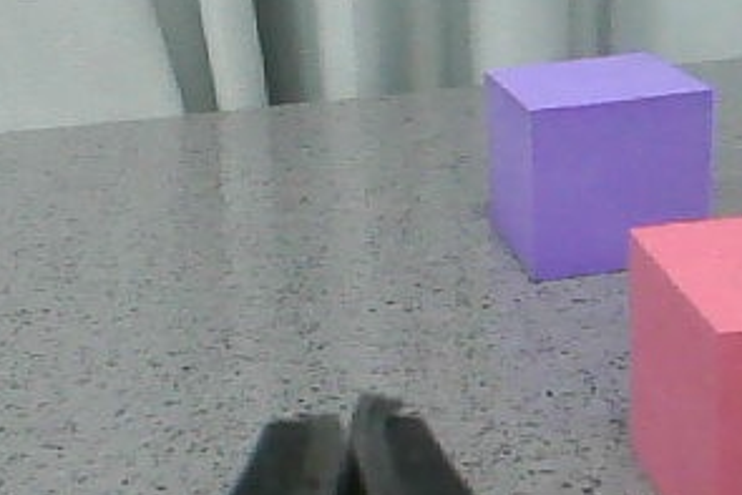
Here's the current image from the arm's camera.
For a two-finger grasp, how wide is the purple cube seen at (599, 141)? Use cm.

Roughly 7.6 centimeters

